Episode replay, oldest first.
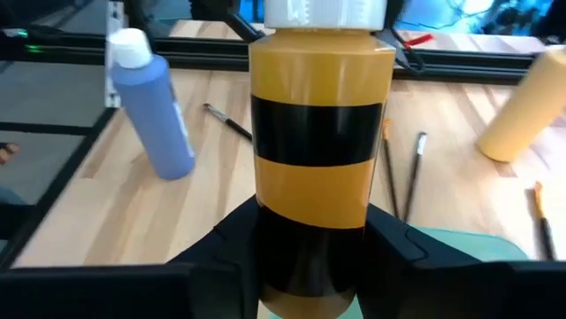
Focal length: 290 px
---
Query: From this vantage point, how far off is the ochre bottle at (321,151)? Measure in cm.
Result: 6.5
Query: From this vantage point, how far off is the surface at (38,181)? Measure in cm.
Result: 134.6
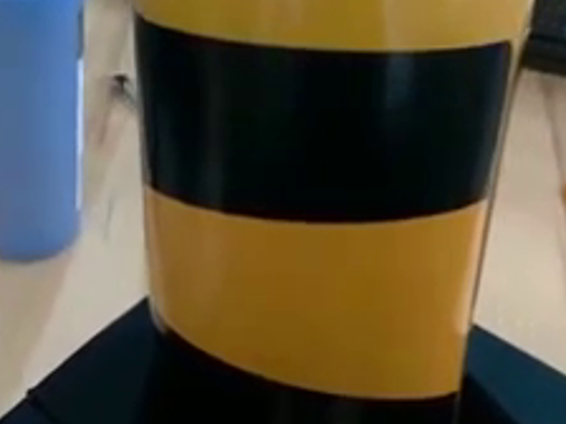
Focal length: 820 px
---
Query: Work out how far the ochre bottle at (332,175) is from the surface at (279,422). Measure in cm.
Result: 2.5
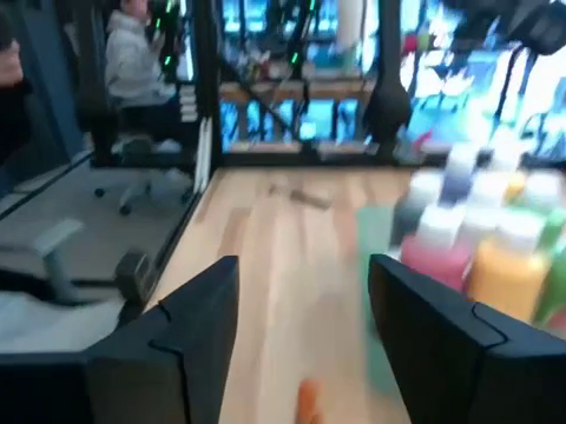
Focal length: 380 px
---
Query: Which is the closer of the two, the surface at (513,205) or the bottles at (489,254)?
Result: bottles at (489,254)
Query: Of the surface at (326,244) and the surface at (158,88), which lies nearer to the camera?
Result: surface at (326,244)
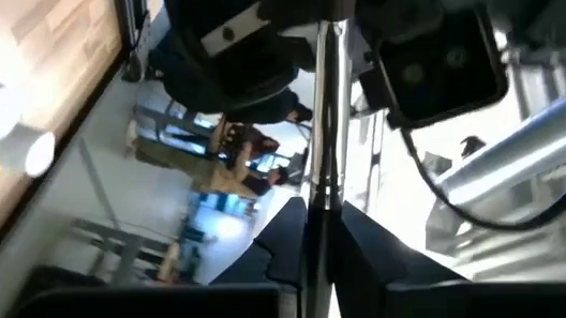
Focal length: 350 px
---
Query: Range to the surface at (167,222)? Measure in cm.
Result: 372.4
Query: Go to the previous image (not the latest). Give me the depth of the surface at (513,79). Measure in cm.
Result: 447.6
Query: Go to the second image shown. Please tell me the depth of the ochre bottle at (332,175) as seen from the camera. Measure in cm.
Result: 6.7
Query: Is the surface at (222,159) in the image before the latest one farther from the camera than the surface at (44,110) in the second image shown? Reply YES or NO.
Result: YES
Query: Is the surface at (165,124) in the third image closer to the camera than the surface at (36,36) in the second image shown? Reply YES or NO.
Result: NO
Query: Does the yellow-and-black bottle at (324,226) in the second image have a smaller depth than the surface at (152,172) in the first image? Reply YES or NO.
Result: YES
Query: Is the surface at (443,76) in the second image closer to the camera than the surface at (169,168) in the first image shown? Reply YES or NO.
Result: YES
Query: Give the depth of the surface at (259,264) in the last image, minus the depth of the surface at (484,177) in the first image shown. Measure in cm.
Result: -28.4
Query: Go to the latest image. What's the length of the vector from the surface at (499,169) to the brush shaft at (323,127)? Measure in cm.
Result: 254.6
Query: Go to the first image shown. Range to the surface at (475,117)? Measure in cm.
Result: 42.4
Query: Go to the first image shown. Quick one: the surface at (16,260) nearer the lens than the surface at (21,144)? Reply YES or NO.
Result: YES
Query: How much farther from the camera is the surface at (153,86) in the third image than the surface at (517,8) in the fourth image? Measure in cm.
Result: 185.5
